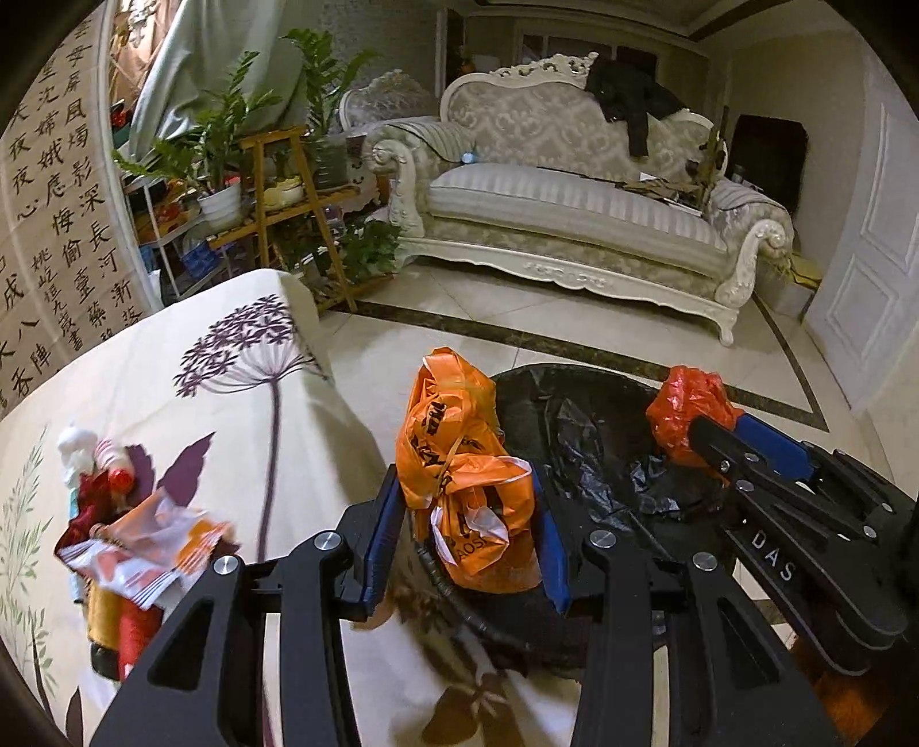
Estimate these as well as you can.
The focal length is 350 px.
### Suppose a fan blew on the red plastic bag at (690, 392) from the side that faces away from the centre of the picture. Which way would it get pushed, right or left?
left

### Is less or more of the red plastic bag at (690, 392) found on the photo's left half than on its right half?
less

